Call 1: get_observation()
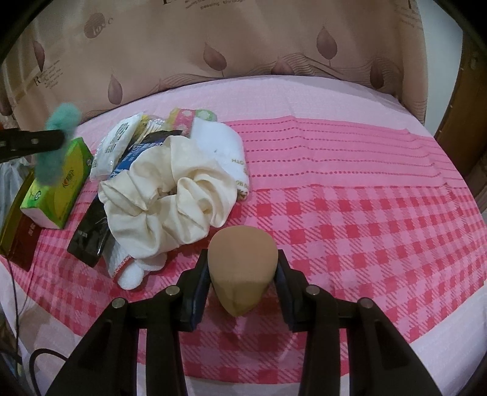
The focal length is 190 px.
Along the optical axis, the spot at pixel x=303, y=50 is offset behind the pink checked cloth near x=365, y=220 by 15.7 cm.
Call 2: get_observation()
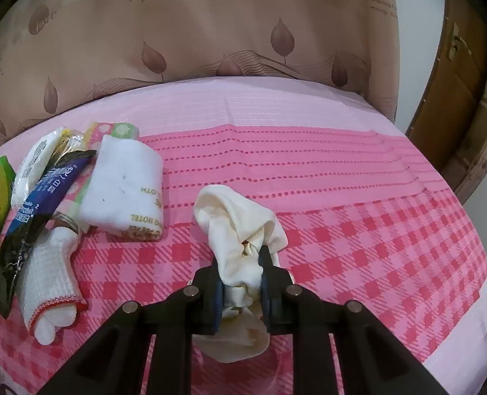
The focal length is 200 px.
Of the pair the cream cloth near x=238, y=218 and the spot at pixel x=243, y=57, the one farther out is the spot at pixel x=243, y=57.
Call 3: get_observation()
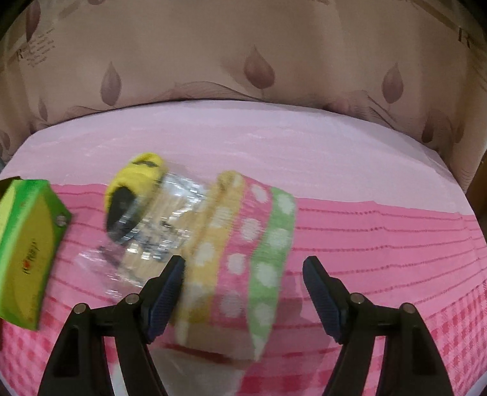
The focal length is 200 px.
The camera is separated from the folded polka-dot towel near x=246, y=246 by 10.9 cm.
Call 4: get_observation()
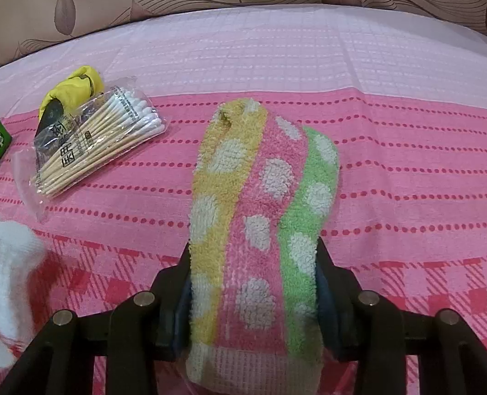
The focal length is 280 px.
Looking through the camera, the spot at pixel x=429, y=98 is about 17.8 cm away.
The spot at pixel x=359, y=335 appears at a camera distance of 6.7 cm.
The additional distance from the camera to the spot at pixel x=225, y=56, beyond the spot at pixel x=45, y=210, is 8.2 cm.
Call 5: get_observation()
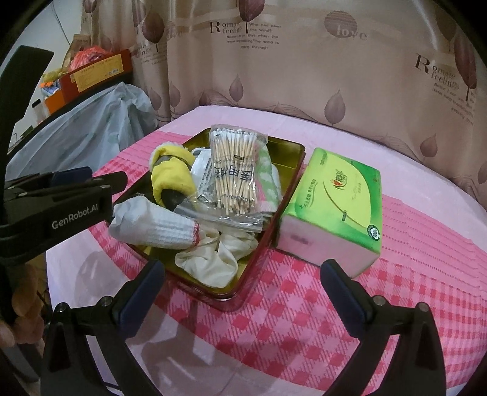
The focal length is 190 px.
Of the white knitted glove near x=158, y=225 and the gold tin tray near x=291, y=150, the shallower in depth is the white knitted glove.
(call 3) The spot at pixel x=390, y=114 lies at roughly 30.4 cm from the camera.
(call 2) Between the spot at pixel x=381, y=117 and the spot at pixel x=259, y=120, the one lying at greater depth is the spot at pixel x=381, y=117.
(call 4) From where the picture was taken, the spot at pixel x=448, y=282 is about 10.3 cm away.
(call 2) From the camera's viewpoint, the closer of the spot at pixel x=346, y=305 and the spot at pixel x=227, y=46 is the spot at pixel x=346, y=305.
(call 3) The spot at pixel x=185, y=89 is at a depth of 29.3 cm.
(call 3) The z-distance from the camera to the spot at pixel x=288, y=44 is 21.6 cm.
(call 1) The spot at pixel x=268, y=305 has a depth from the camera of 11.3 cm.
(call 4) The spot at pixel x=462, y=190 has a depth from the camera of 12.9 cm.
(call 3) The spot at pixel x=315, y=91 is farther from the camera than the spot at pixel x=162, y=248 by 15.8 cm.
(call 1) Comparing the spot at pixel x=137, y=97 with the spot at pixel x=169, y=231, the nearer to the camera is the spot at pixel x=169, y=231.
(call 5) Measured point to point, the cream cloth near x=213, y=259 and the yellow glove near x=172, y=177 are 8.7 cm apart.
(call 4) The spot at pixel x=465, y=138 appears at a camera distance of 15.1 cm.
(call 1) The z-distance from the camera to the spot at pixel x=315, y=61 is 32.1 cm.
